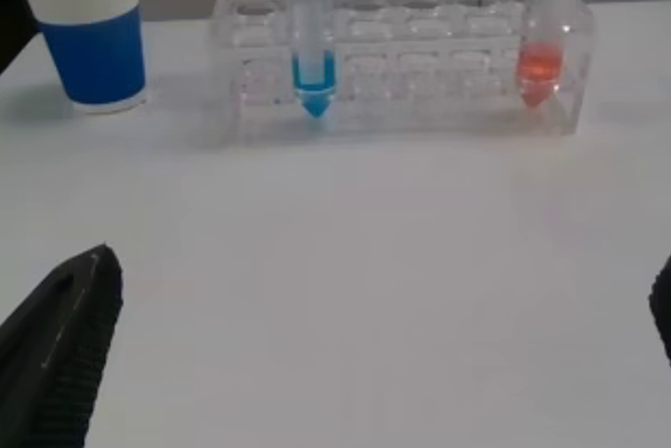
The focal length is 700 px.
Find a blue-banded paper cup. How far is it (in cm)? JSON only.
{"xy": [104, 55], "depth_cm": 47.6}
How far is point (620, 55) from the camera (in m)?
0.550
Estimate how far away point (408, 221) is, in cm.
39.3
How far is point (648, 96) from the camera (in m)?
0.497
